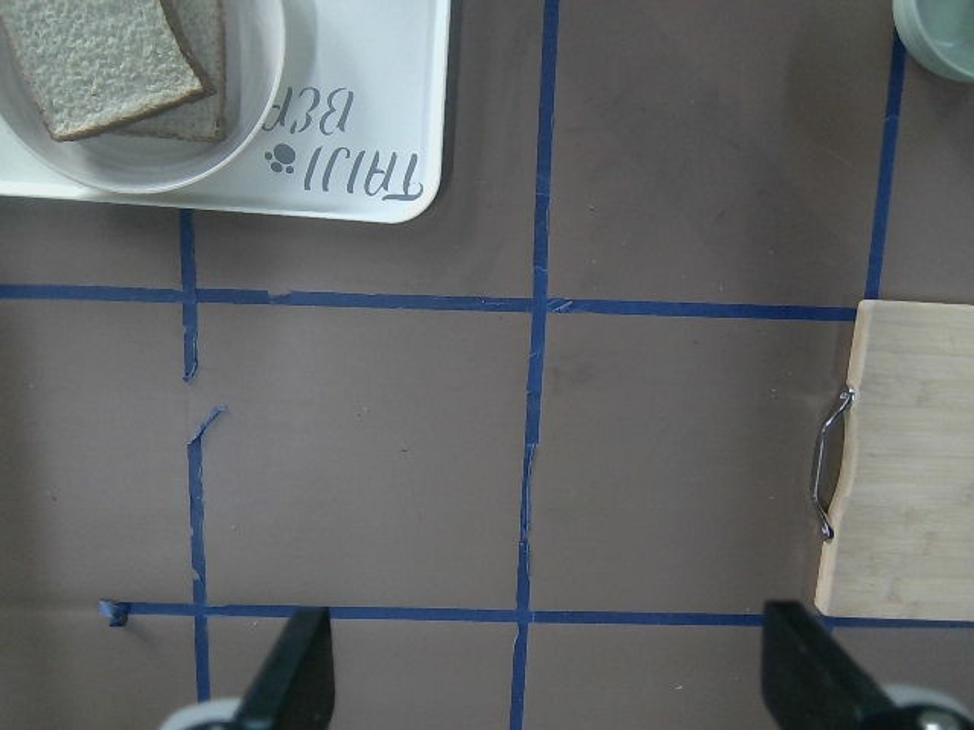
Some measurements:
[request] How much approach distance remains between the fingertips and the bread @ [102, 64]?
[reply] 29.4cm.
[request] How far to the side of the end effector does the bread @ [102, 64] lie?
[reply] Left: 24.9cm.
[request] What vertical correction in the tool frame aligns the tool tip with the bread @ [102, 64]?
[reply] Up: 21.0cm.
